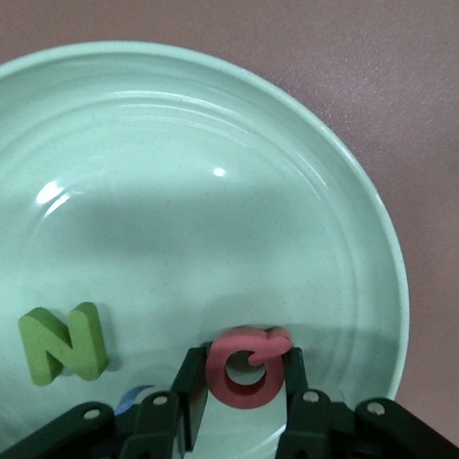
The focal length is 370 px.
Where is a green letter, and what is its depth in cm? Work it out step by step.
Position in the image: (53, 345)
Opposite edges: (24, 349), (103, 339)
Size in the image = √((103 − 24)² + (349 − 339)²) = 80 px
Real size ≈ 3.2 cm
Distance = focal length × real size / size in the image = 370 × 3.2 / 80 = 14.8 cm
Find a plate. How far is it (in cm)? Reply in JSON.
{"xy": [143, 180], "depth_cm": 14.6}
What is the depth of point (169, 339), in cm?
15.8
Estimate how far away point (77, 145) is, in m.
0.143
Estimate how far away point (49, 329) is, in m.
0.150
